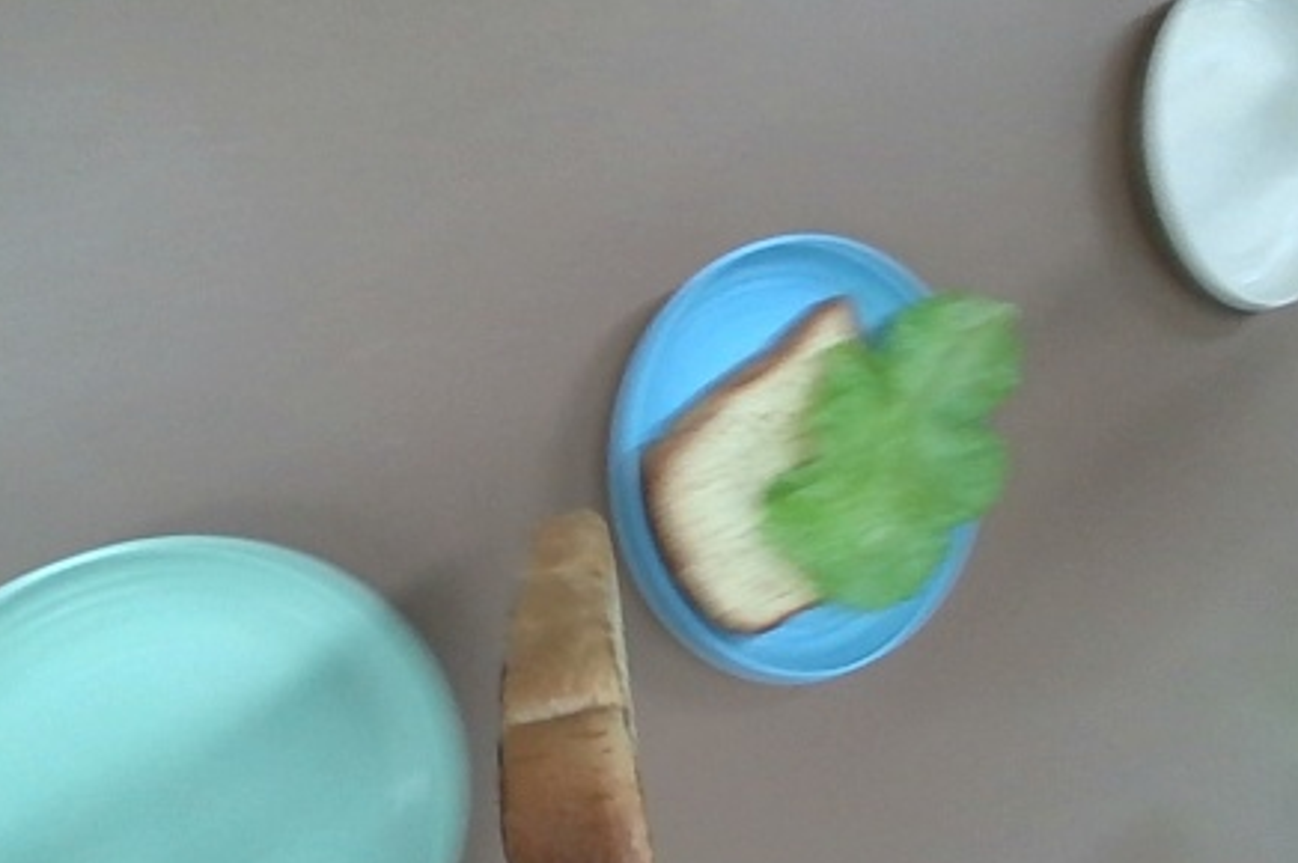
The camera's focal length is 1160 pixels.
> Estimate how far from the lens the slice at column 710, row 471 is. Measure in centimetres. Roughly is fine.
50
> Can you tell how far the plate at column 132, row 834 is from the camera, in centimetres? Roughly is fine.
40
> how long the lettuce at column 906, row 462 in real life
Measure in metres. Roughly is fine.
0.16
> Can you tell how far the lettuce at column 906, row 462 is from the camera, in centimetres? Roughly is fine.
52
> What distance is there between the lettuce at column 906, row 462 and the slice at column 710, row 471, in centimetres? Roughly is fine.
9
